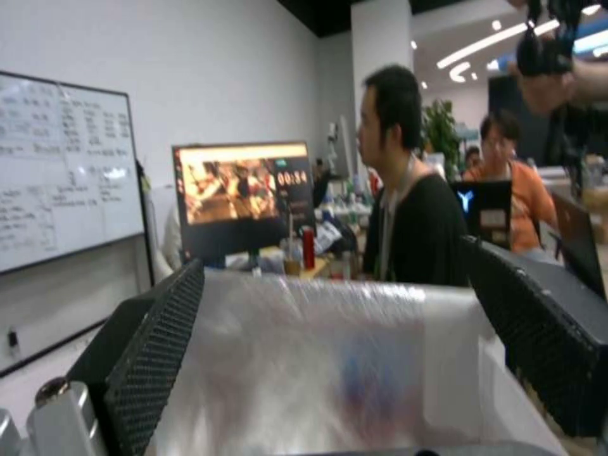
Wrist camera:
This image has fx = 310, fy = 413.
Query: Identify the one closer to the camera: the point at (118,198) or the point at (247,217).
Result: The point at (247,217)
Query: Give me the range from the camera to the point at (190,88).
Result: 3.52 m
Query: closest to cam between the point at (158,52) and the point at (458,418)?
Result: The point at (458,418)
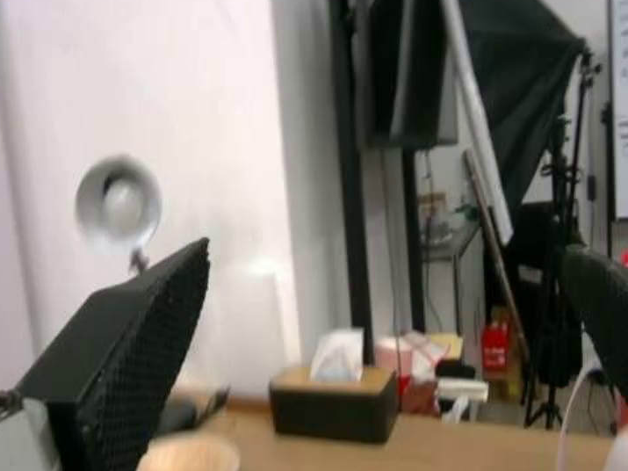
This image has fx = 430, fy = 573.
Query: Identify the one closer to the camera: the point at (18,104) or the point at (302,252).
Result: The point at (302,252)
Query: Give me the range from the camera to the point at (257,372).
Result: 0.93 m
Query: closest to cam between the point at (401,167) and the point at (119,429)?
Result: The point at (119,429)
